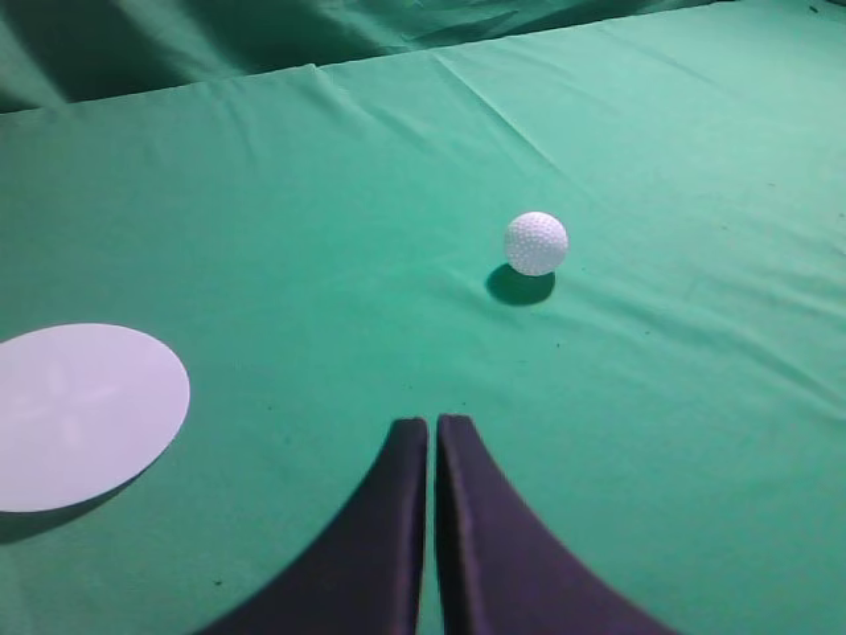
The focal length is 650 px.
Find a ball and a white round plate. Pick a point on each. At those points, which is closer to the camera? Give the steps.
Ball: at (536, 234), depth: about 39.4 cm
White round plate: at (95, 396), depth: about 33.9 cm
Depths: 33.9 < 39.4
Closer to the camera: white round plate
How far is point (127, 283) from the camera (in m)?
0.419
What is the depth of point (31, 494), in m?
0.294
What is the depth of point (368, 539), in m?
0.078
